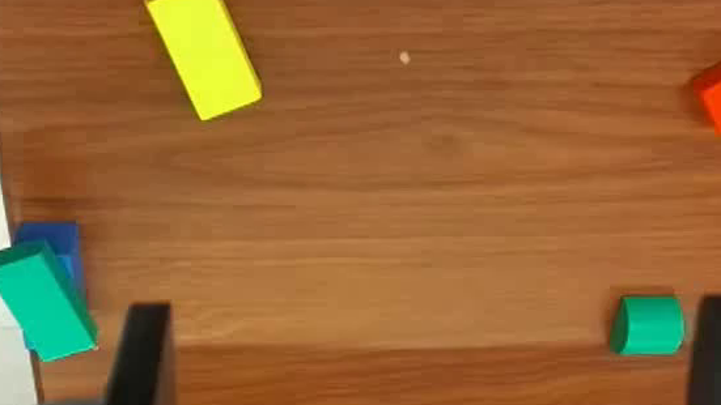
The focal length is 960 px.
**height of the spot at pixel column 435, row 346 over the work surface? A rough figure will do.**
~0 cm

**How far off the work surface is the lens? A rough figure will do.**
~40 cm

